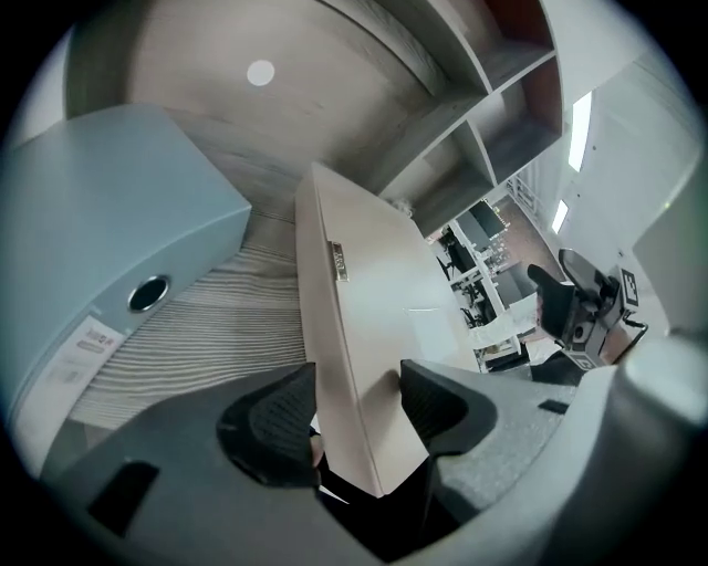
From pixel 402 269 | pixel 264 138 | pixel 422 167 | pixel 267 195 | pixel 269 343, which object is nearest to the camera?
pixel 269 343

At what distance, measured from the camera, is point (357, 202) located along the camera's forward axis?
15.7 centimetres

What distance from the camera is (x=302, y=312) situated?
134 millimetres

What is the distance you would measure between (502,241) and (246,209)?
274.8 cm

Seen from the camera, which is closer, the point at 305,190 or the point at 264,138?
the point at 305,190

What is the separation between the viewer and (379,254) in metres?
0.138

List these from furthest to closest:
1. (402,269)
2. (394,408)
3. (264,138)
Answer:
1. (264,138)
2. (402,269)
3. (394,408)

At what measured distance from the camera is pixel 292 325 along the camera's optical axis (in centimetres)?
13.2

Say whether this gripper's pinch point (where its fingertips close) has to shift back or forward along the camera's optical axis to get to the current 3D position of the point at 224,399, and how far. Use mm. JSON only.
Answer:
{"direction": "back", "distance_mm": 69}

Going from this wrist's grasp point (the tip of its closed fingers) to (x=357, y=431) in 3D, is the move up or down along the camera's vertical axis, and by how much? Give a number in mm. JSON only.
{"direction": "down", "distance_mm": 27}

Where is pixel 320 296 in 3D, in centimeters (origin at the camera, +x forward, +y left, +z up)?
(10.8, 2.3, -1.0)

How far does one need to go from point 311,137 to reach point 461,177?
1.438ft

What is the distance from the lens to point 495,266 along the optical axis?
6.379ft

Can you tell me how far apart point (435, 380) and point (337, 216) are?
0.129 m

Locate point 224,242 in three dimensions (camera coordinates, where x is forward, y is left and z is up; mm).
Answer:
(99, 93, 28)

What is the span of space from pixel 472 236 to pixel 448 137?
2218 millimetres

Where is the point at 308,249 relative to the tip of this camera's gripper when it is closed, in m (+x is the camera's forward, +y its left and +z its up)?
(0.016, 0.045, 0.079)

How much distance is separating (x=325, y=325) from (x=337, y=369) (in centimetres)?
2.8

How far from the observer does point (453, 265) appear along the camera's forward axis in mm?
2657

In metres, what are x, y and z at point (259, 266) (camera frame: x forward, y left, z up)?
(0.139, 0.087, 0.013)

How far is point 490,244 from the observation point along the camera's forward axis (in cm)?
192.6

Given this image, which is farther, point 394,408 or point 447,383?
point 394,408

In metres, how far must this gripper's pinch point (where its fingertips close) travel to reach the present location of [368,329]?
0.024

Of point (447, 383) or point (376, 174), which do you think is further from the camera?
point (376, 174)

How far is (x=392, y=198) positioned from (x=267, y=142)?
377mm

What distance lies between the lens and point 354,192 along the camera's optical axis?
6.50 inches

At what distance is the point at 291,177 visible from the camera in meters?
0.241
